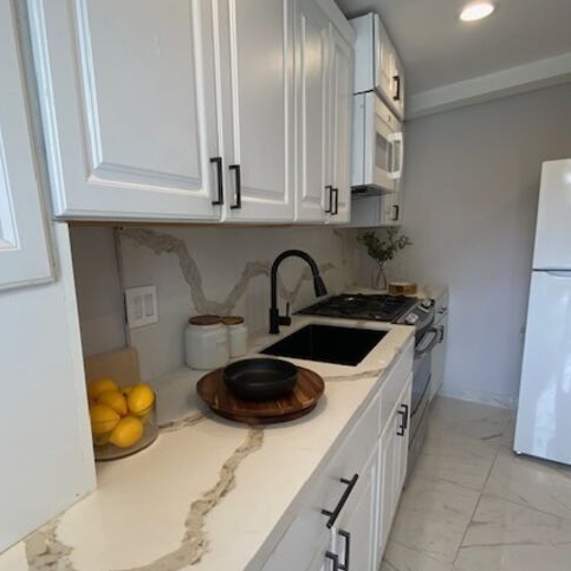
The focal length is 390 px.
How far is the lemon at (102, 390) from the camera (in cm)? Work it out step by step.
Endpoints: (89, 398), (118, 385)
True size ≈ 6.8 cm
Apparent size = √((118 − 89)² + (398 − 385)²) = 32 px
Distance = focal length × true size / apparent size = 390 × 6.8 / 32 = 82.9 cm
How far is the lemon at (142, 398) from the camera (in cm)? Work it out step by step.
Endpoints: (140, 383), (140, 417)
True size ≈ 7.2 cm
Apparent size = 417 − 383 = 34 px
Distance = focal length × true size / apparent size = 390 × 7.2 / 34 = 82.6 cm
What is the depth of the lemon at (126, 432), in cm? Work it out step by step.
Endpoints: (110, 433), (143, 433)
True size ≈ 6.4 cm
Apparent size = 143 − 110 = 33 px
Distance = focal length × true size / apparent size = 390 × 6.4 / 33 = 75.6 cm
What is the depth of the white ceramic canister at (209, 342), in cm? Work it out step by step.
Endpoints: (206, 314), (206, 370)
True size ≈ 17.7 cm
Apparent size = 370 − 314 = 56 px
Distance = focal length × true size / apparent size = 390 × 17.7 / 56 = 123.3 cm
